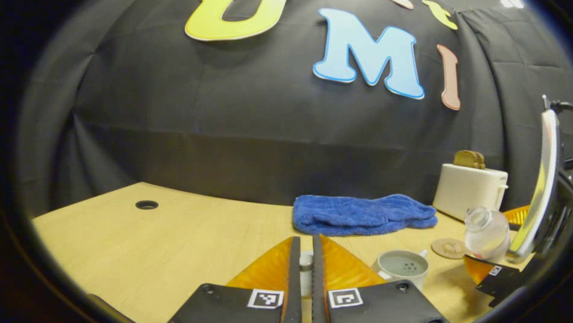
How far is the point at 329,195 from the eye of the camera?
0.507 m

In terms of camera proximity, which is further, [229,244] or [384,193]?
[384,193]

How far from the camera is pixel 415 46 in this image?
17.94 inches

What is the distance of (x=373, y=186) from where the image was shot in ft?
1.661

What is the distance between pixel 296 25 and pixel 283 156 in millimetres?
458

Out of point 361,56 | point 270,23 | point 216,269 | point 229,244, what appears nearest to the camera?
point 216,269

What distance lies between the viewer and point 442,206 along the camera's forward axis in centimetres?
44.2

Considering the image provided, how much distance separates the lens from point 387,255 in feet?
0.559

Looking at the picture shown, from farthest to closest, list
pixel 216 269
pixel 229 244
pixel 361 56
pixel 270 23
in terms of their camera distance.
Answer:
1. pixel 361 56
2. pixel 270 23
3. pixel 229 244
4. pixel 216 269

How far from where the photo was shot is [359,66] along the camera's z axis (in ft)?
1.534

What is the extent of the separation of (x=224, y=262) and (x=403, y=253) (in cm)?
22.7

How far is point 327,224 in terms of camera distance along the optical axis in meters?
0.354

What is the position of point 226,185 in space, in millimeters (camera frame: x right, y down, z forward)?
(-162, 75, 500)

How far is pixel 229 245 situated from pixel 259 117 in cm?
34.5

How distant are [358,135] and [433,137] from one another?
0.283 m

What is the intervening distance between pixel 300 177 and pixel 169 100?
17.71 inches

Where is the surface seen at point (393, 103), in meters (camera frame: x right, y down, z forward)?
(0.311, -0.193, 0.479)

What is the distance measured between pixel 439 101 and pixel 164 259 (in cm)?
83.6

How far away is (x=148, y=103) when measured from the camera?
1.502ft

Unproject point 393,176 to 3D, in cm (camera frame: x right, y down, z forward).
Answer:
(31.2, 5.3, 50.3)

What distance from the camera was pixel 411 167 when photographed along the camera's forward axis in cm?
50.1

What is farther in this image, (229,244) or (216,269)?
(229,244)

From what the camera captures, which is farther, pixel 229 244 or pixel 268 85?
pixel 268 85
